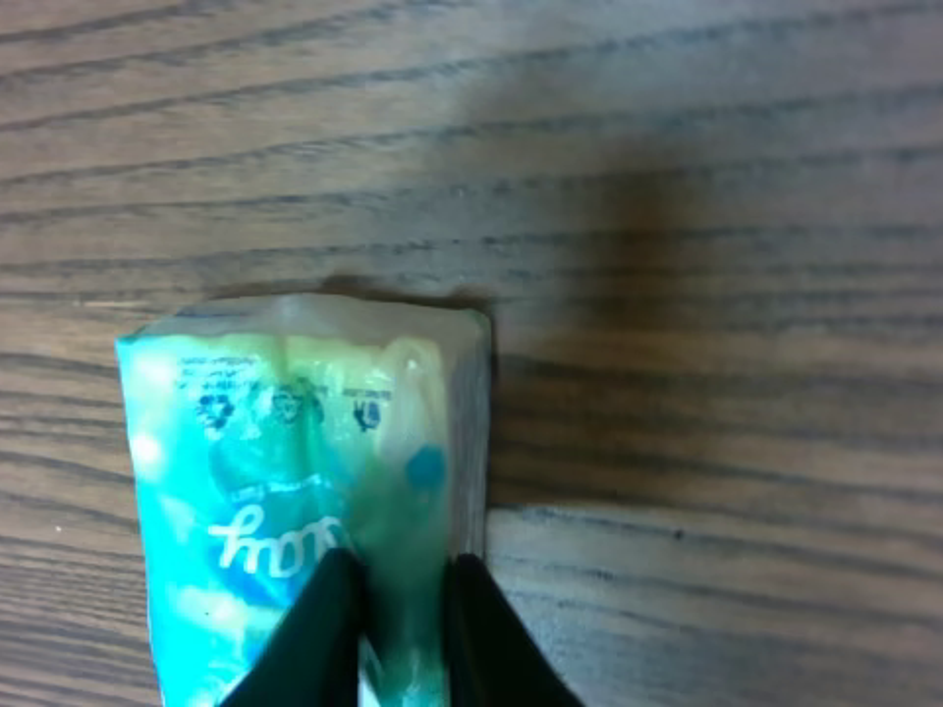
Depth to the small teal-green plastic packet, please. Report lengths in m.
Roughly 0.084 m.
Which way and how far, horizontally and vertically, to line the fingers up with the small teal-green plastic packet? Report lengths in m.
Approximately 0.015 m to the left and 0.031 m up.
